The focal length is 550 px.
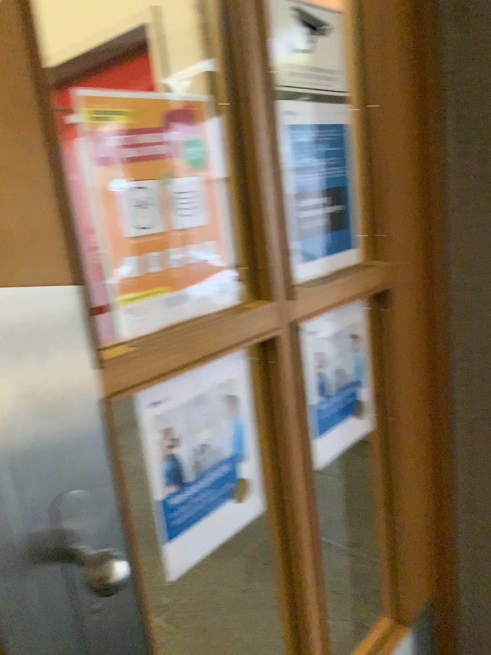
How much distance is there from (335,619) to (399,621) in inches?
20.9

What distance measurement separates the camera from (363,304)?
1.08m

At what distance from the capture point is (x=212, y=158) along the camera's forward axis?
0.81 metres

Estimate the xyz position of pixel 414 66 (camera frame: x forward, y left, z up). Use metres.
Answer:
(1.10, -0.34, 0.51)

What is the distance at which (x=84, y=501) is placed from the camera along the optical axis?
634mm

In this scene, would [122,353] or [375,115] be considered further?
[375,115]

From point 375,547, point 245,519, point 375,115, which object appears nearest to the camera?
point 245,519

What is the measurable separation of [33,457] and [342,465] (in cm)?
152

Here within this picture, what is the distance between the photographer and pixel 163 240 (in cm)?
73

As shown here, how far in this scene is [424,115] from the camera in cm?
115

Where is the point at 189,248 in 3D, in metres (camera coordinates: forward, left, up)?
(0.77, 0.08, 0.10)

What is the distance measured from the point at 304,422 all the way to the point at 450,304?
54cm

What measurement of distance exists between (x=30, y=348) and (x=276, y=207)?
43 centimetres

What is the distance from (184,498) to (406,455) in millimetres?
663

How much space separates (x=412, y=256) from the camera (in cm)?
116

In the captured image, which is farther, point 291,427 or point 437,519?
point 437,519

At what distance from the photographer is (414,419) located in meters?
1.25

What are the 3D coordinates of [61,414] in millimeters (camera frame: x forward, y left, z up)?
(624, 209, -108)

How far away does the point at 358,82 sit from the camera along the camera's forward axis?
1.04 meters

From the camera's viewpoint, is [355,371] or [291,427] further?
[355,371]

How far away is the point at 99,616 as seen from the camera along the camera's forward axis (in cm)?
67

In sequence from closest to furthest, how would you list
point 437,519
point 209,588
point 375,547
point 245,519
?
point 245,519
point 437,519
point 375,547
point 209,588

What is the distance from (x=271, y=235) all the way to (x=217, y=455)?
0.35 meters
